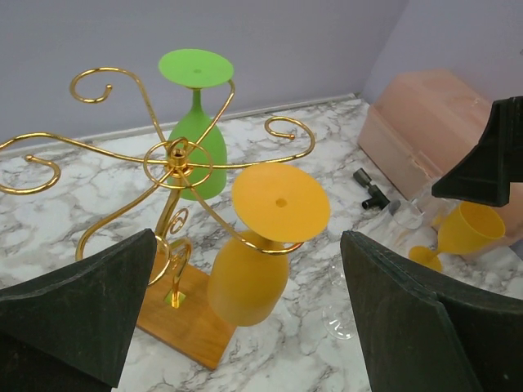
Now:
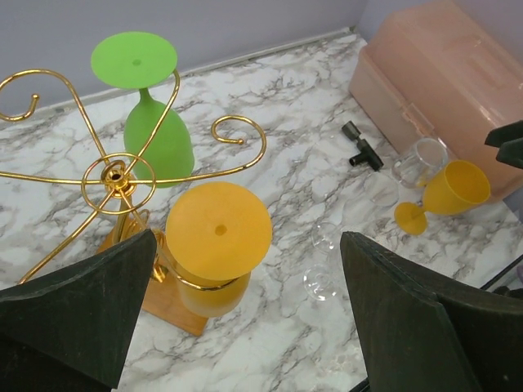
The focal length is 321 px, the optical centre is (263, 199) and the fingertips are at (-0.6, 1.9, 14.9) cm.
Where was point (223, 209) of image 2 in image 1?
[284, 186]
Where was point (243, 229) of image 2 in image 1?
[301, 204]
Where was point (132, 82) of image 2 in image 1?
[194, 83]
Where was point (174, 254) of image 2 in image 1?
[238, 216]
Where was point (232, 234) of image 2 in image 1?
[292, 207]
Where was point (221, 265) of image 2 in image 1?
[283, 230]
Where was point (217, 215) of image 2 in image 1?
[278, 191]
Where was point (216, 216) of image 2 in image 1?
[277, 191]
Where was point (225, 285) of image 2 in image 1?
[284, 253]
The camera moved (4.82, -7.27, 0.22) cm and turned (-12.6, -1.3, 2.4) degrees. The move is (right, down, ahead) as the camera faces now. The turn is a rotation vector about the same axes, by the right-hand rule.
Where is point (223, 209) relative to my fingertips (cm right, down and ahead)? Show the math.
Match in image 1: (284, 186)
Lens distortion: small
Corrected for the turn = (284, 186) rotated by (12.6, 1.3, -2.4) degrees = (290, 112)
Shift in y = 112 - 209 = -97 px
Pixels from centre = 112 - 199 = -87 px
Depth = (focal length * move down - pixels from centre * move ahead) / shift = (321 * (-7.27) - (-87) * 0.22) / (-97) = (-2333.67 - (-19.14)) / (-97) = -2314.53 / (-97) = 23.9 cm
Right of the camera = (x - centre x) * depth / focal length = (223 - 263) * 23.9 / 321 = -3.0 cm
Down from the camera = (y - centre y) * depth / focal length = (209 - 199) * 23.9 / 321 = 0.7 cm
From the fingertips = (right, down, depth) - fingertips = (-3.0, 0.7, 23.9) - (-0.6, 1.9, 14.9) = (-2.4, -1.2, 9.0) cm
Between the fingers? no
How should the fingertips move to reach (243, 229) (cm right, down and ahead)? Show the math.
Match in image 1: (301, 204)
Lens distortion: small
Corrected for the turn = (301, 204) rotated by (12.6, 1.3, -2.4) degrees = (308, 131)
Shift in y = 131 - 229 = -98 px
Pixels from centre = 131 - 199 = -68 px
Depth = (focal length * move down - pixels from centre * move ahead) / shift = (321 * (-7.27) - (-68) * 0.22) / (-98) = (-2333.67 - (-14.96)) / (-98) = -2318.71 / (-98) = 23.7 cm
Right of the camera = (x - centre x) * depth / focal length = (243 - 263) * 23.7 / 321 = -1.5 cm
Down from the camera = (y - centre y) * depth / focal length = (229 - 199) * 23.7 / 321 = 2.2 cm
From the fingertips = (right, down, depth) - fingertips = (-1.5, 2.2, 23.7) - (-0.6, 1.9, 14.9) = (-0.9, 0.3, 8.8) cm
Between the fingers? no
